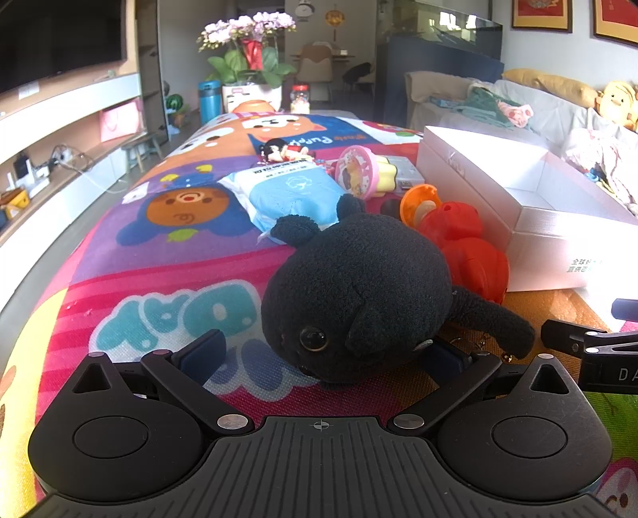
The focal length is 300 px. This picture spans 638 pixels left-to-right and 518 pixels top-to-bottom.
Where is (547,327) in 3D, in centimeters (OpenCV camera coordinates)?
(14.3, 4.1, 14.4)

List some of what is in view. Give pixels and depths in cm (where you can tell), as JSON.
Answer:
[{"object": "blue bottle", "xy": [210, 100], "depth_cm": 69.6}, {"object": "small doll", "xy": [279, 150], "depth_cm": 34.0}, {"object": "pink round toy", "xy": [357, 175], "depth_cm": 26.2}, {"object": "blue tissue pack", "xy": [291, 191], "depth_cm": 21.5}, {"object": "flower pot", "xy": [249, 90], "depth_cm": 100.8}, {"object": "TV shelf", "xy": [60, 120]}]

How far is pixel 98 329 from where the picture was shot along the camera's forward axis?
145 millimetres

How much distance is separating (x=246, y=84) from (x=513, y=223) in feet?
3.887

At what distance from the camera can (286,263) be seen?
10.8cm

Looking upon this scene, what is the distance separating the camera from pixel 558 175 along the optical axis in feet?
0.919

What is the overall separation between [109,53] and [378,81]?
84.85 inches

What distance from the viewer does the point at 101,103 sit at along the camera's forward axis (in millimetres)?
1420

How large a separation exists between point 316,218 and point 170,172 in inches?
9.42

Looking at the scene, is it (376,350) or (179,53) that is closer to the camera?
(376,350)

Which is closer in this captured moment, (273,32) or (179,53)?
(273,32)

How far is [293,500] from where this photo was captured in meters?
0.038

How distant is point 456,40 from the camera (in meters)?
1.683

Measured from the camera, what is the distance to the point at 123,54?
1510mm

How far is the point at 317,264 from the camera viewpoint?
0.102 metres

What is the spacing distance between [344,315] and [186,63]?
12.132 feet

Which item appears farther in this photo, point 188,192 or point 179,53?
point 179,53

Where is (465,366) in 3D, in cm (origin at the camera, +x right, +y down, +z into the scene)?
(5.0, 3.6, 8.9)
